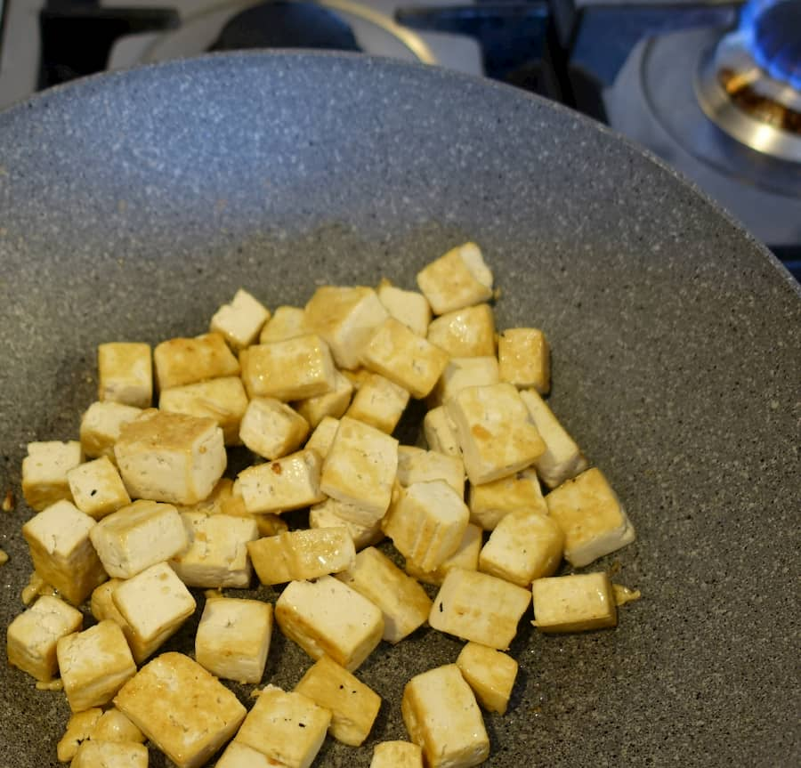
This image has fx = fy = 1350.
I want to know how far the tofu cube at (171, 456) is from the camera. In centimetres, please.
Roughly 30.1 centimetres from the viewpoint.
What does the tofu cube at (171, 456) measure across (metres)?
Close to 0.026 metres.
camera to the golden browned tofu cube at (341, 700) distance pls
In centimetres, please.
Estimated at 29.0 centimetres.
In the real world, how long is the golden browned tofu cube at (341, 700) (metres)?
Roughly 0.019 metres.
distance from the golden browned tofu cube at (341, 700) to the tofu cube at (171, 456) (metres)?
I get 0.066 metres.
